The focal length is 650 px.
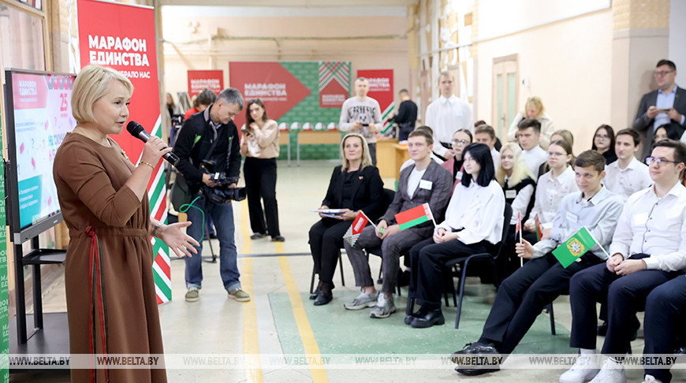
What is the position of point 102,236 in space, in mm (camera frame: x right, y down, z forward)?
(-862, 163, 2324)

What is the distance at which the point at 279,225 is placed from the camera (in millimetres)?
8219

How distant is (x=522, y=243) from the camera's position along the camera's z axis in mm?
3938

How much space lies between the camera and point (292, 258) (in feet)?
21.6

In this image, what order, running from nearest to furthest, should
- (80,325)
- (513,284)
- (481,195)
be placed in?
(80,325)
(513,284)
(481,195)

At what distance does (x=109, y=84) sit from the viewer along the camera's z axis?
2268mm

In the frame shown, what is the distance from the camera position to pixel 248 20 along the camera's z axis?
16906 mm

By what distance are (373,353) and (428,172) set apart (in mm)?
1556

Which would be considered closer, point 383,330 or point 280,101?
point 383,330

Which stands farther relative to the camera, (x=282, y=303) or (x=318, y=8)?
(x=318, y=8)

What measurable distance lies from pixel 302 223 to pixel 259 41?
9770mm

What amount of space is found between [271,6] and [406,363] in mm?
11412

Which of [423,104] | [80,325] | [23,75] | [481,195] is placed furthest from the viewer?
[423,104]

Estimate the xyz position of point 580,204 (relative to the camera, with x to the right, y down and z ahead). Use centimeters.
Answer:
(147, 8, 400)

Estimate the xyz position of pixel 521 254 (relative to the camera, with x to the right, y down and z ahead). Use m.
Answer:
(1.08, 0.38, 3.92)

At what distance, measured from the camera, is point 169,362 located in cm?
384

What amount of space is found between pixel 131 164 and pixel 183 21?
14986 mm

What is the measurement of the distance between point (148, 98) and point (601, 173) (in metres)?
3.12

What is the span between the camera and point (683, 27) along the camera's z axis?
6.17 meters

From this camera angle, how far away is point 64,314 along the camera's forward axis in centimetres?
399

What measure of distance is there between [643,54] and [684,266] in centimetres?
349

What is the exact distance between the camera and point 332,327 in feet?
14.7

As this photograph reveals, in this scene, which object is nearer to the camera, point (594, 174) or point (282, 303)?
point (594, 174)
